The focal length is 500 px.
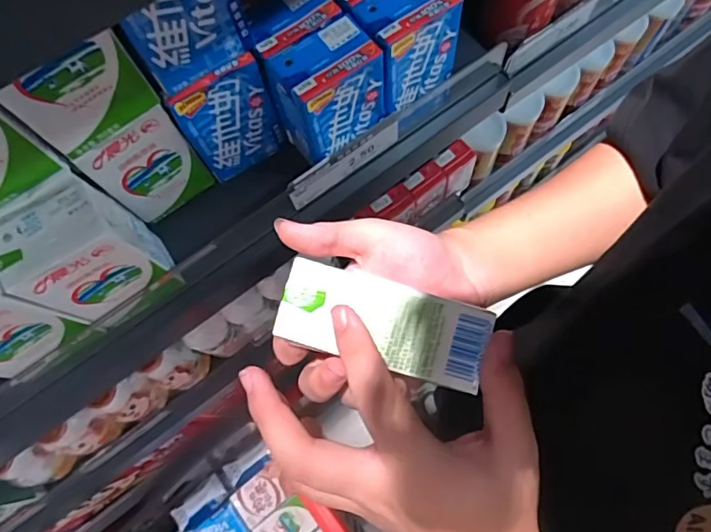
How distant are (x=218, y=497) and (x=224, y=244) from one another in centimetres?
72.5

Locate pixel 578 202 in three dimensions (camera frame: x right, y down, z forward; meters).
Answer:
(0.158, -0.045, 0.342)

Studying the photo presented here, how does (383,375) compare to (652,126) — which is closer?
(383,375)

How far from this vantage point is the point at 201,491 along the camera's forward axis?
0.942 m

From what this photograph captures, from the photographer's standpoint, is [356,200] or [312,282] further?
[356,200]

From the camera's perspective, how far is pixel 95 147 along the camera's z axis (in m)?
0.307

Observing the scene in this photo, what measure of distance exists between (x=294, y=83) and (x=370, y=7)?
2.88 inches

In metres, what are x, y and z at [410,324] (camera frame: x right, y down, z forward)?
(0.028, 0.029, 0.247)

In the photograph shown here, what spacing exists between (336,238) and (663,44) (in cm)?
80.0

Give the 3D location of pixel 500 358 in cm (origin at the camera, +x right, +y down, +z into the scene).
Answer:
(7.1, 4.5, 23.9)

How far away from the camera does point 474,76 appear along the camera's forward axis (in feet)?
1.371

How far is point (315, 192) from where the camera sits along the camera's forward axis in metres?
0.389

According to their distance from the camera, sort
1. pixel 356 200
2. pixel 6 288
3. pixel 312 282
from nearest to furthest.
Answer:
pixel 312 282, pixel 6 288, pixel 356 200

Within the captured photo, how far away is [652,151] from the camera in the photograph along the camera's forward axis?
0.340 meters

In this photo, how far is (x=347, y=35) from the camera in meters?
0.316

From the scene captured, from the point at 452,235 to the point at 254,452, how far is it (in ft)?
2.475

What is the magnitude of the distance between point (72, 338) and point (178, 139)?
0.159 meters

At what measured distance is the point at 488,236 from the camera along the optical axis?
32.9 centimetres

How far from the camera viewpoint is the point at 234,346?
60.3 cm

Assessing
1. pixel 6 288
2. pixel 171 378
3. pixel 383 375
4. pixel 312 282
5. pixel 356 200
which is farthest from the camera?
pixel 171 378

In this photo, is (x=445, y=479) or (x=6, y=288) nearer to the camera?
(x=445, y=479)

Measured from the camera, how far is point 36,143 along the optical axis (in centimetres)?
27.9

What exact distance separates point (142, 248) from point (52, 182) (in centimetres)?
6.3
